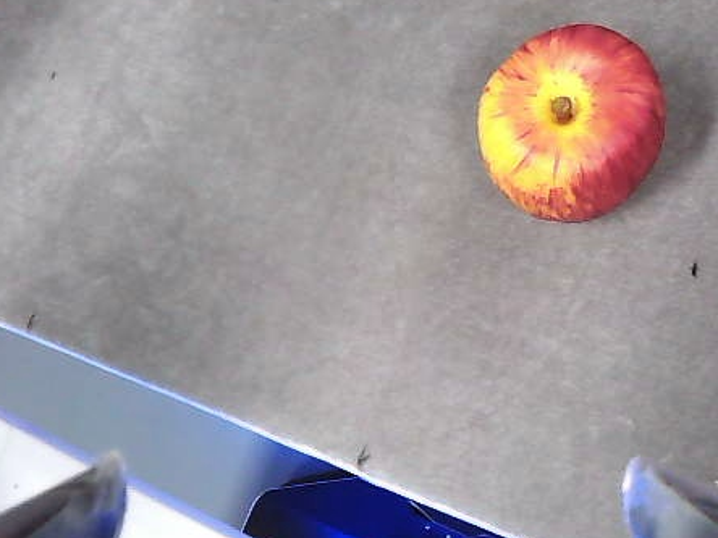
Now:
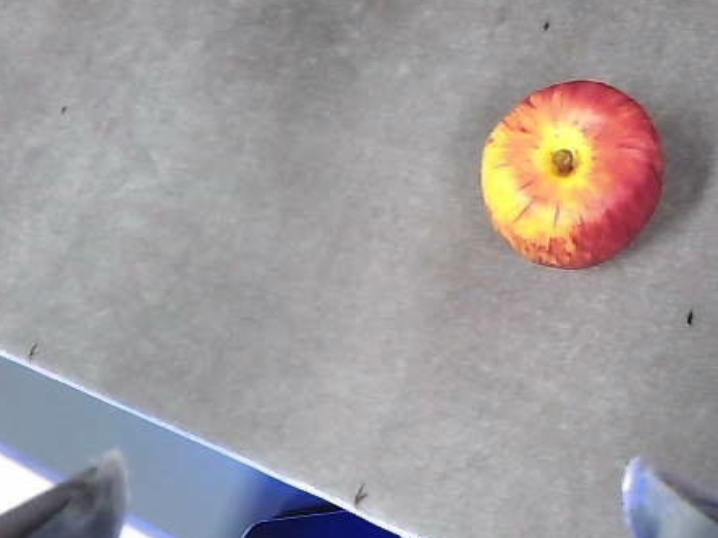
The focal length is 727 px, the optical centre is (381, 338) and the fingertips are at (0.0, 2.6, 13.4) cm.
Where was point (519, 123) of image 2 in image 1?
[517, 71]
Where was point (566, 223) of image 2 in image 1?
[566, 173]
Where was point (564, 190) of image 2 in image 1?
[564, 139]
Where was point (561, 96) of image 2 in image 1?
[559, 40]
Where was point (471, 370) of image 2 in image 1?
[472, 329]
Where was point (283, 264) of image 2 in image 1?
[280, 226]
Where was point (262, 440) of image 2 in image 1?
[263, 404]
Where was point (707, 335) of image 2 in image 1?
[712, 286]
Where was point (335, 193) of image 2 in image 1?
[331, 151]
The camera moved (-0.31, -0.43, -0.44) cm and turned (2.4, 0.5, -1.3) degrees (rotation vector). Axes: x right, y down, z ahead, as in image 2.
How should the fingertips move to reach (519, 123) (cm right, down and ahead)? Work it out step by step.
Match in image 1: (517, 71)
Lens distortion: small
Corrected for the turn = (517, 71) rotated by (-2.4, -0.5, 1.3) degrees = (514, 108)
Disparity in y = 108 − 123 = -15 px
Pixels from centre = 108 − 338 = -230 px
Depth = (focal length × move down − pixels from centre × move ahead) / disparity = (727 × (-0.43) − (-230) × (-0.44)) / (-15) = (-312.61 − 101.2) / (-15) = -413.81 / (-15) = 27.6 cm
Right of the camera = (x − centre x) × depth / focal length = (519 − 381) × 27.6 / 727 = 5.2 cm
Down from the camera = (y − centre y) × depth / focal length = (123 − 338) × 27.6 / 727 = -8.2 cm
From the fingertips = (right, down, depth) − fingertips = (5.2, -8.2, 27.6) − (0.0, 2.6, 13.4) = (5.2, -10.8, 14.2) cm
Is that point where the fingertips would close? no
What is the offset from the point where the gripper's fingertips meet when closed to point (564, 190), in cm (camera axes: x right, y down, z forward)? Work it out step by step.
Match in image 1: (564, 139)
Lens distortion: small
Corrected for the turn = (564, 139) rotated by (-2.4, -0.5, 1.3) degrees = (559, 176)
Disparity in y = 176 − 190 = -14 px
Pixels from centre = 176 − 338 = -162 px
Depth = (focal length × move down − pixels from centre × move ahead) / disparity = (727 × (-0.43) − (-162) × (-0.44)) / (-14) = (-312.61 − 71.28) / (-14) = -383.89 / (-14) = 27.4 cm
Right of the camera = (x − centre x) × depth / focal length = (564 − 381) × 27.4 / 727 = 6.9 cm
Down from the camera = (y − centre y) × depth / focal length = (190 − 338) × 27.4 / 727 = -5.6 cm
From the fingertips = (right, down, depth) − fingertips = (6.9, -5.6, 27.4) − (0.0, 2.6, 13.4) = (6.9, -8.2, 14.0) cm
Is that point where the fingertips would close? no
